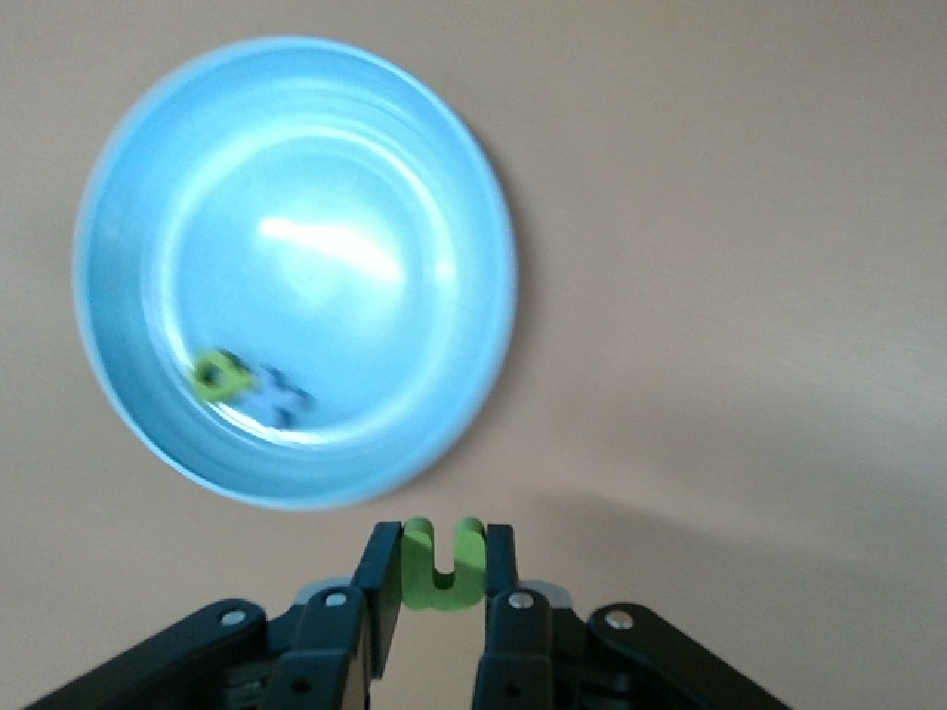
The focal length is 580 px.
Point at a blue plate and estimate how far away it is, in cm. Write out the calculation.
Position in the image: (298, 255)
Opposite edges: (295, 39), (295, 508)
Size in pixels = 508 - 39 = 469 px
True size: about 19.8 cm
Depth = focal length * true size / size in pixels = 580 * 19.8 / 469 = 24.5 cm
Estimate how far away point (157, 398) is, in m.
0.268
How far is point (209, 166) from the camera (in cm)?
26.7
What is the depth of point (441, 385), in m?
0.250
